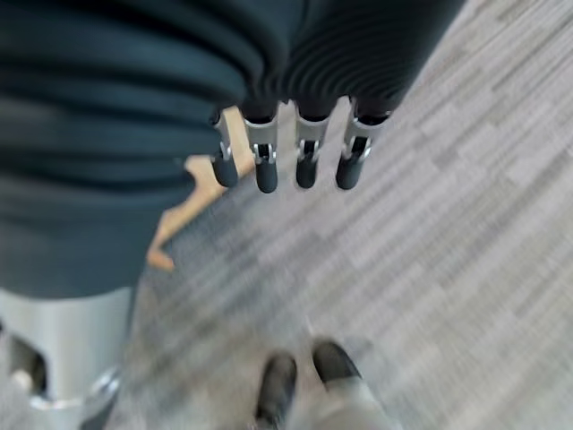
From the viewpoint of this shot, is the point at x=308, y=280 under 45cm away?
no
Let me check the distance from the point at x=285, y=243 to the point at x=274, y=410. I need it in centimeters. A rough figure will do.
Roughly 36cm in a straight line.
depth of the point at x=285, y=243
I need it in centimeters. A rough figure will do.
I'd say 73cm.
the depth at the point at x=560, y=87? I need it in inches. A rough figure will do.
It's 30in away.
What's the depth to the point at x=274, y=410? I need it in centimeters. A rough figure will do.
Looks like 55cm.
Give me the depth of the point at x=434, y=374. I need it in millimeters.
600mm, roughly.
